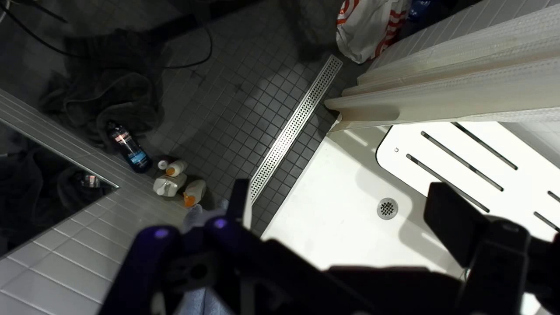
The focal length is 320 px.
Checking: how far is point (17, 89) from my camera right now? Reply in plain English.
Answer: About 4.6 ft.
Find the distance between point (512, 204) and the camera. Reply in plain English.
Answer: The camera is 3.8 ft from point (512, 204).
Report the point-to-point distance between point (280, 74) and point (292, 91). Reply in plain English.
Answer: Estimated: 0.3 ft.
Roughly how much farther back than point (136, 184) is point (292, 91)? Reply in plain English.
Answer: Point (292, 91) sits 0.8 ft further back.
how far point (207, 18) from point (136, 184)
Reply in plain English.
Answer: Roughly 2.5 ft in a straight line.
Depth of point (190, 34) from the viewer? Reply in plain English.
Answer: It's 4.7 ft away.
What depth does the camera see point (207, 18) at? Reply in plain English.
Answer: I'd say 4.6 ft.
